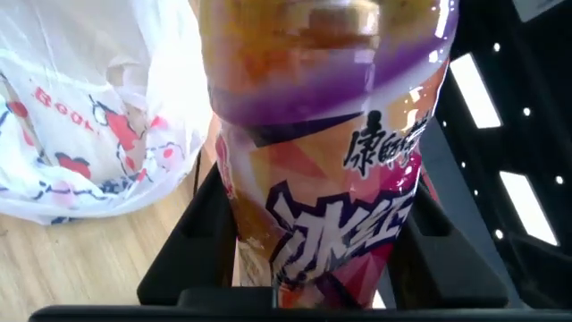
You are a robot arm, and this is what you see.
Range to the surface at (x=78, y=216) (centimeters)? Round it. Approximately 19 cm.
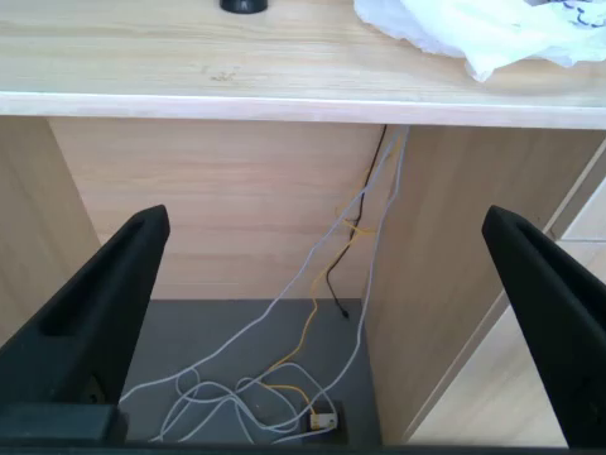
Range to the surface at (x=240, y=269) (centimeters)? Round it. Approximately 126 cm.
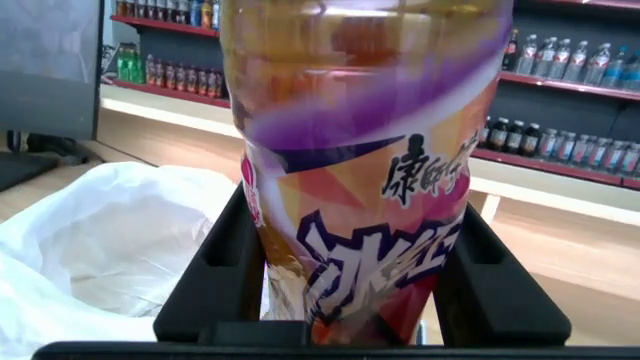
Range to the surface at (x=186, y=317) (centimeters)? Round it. Approximately 7 cm.
